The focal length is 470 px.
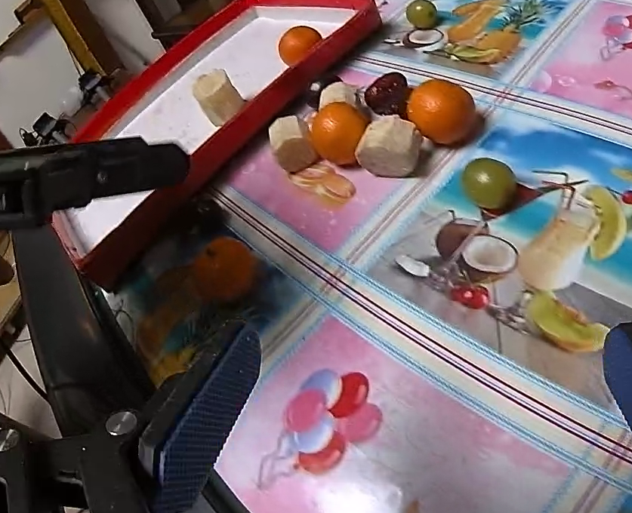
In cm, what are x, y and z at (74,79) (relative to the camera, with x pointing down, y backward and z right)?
(-74.8, -184.3, -117.2)

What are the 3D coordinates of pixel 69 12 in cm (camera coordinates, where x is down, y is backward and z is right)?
(-97.9, -162.7, -115.5)

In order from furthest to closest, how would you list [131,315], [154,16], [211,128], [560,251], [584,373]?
1. [154,16]
2. [211,128]
3. [131,315]
4. [560,251]
5. [584,373]

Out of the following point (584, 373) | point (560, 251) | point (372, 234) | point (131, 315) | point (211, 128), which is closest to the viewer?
point (584, 373)

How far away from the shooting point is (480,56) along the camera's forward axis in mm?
281

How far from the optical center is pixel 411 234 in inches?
8.69

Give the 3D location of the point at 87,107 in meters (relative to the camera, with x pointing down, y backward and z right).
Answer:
(-0.590, -1.779, -1.027)

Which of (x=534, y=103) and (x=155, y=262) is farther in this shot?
(x=155, y=262)

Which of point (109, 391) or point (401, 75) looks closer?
point (109, 391)

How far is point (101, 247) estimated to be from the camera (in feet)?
0.885

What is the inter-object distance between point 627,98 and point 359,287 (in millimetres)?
184

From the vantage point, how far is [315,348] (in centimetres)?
20.7

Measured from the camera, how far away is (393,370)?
0.185m

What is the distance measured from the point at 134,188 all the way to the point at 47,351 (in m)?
0.194

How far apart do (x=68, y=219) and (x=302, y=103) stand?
23.6cm

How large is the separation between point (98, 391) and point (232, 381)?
0.185 meters

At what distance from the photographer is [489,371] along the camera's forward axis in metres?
0.167

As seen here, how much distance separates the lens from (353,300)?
0.699 feet

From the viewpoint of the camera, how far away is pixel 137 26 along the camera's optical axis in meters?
1.884

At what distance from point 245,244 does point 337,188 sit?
0.203ft

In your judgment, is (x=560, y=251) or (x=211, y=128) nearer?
(x=560, y=251)

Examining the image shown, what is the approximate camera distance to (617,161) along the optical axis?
0.190 meters

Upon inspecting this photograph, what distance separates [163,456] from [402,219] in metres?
0.178
